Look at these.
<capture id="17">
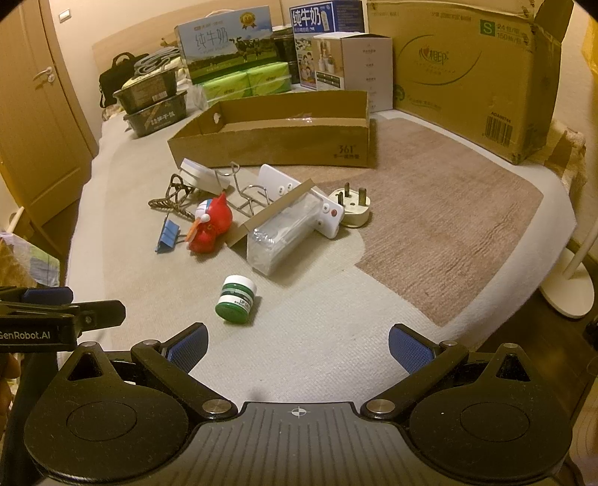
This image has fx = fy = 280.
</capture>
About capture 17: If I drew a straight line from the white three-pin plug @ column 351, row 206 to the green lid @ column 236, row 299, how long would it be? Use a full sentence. Going straight from the white three-pin plug @ column 351, row 206 to the green lid @ column 236, row 299 covers 6.5 inches.
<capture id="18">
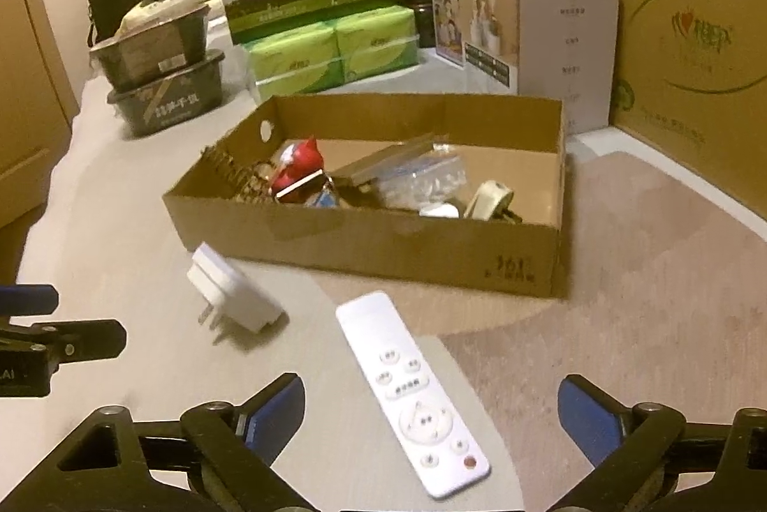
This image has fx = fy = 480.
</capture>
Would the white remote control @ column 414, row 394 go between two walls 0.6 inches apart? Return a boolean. False
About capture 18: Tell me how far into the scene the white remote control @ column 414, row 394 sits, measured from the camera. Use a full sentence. The estimated depth of the white remote control @ column 414, row 394 from the camera is 10.9 inches.
